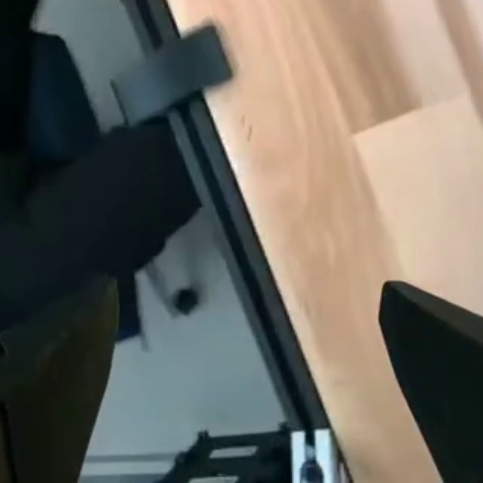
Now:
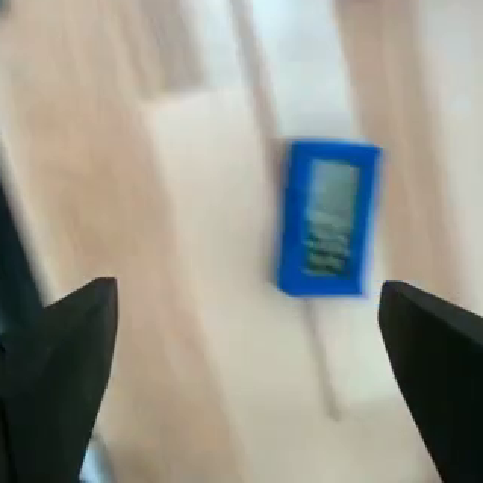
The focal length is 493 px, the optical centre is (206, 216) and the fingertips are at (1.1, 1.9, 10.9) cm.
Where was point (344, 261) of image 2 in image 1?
out of view
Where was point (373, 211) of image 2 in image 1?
out of view
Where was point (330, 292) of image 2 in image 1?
out of view
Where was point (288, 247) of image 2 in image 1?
out of view
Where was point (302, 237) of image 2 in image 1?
out of view
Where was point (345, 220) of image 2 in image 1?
out of view
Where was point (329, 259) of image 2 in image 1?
out of view
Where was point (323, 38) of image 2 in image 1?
out of view
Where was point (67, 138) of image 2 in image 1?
[289, 173]
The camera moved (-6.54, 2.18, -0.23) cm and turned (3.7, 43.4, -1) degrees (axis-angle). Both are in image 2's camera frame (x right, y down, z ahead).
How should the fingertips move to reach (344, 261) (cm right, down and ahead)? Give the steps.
Match in image 1: out of view, so can't triangulate
Depth ≈ 19.7 cm
Right of the camera = (x - centre x) · depth / focal length = (344 - 206) · 19.7 / 493 = 5.5 cm
Down from the camera = (y - centre y) · depth / focal length = (261 - 216) · 19.7 / 493 = 1.8 cm
Offset = (right, down, depth) - fingertips = (5.5, 1.8, 19.7) - (1.1, 1.9, 10.9) = (4.4, -0.1, 8.8) cm
If I closed now, would that point be between the fingertips? no
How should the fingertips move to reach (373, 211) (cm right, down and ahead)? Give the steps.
Match in image 1: out of view, so can't triangulate
Depth ≈ 19.7 cm
Right of the camera = (x - centre x) · depth / focal length = (373 - 206) · 19.7 / 493 = 6.7 cm
Down from the camera = (y - centre y) · depth / focal length = (211 - 216) · 19.7 / 493 = -0.2 cm
Offset = (right, down, depth) - fingertips = (6.7, -0.2, 19.7) - (1.1, 1.9, 10.9) = (5.6, -2.1, 8.8) cm
If I closed now, would that point be between the fingertips? no
